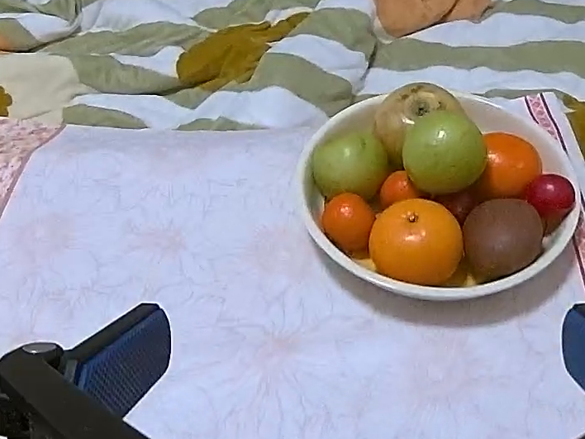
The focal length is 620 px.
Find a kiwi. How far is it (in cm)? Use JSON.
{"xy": [501, 231], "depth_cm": 37.6}
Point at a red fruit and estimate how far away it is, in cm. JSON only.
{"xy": [552, 194], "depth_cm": 40.0}
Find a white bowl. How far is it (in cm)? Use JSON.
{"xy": [552, 254], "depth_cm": 37.3}
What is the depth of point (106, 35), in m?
0.971
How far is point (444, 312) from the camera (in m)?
0.386
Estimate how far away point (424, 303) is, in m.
0.392
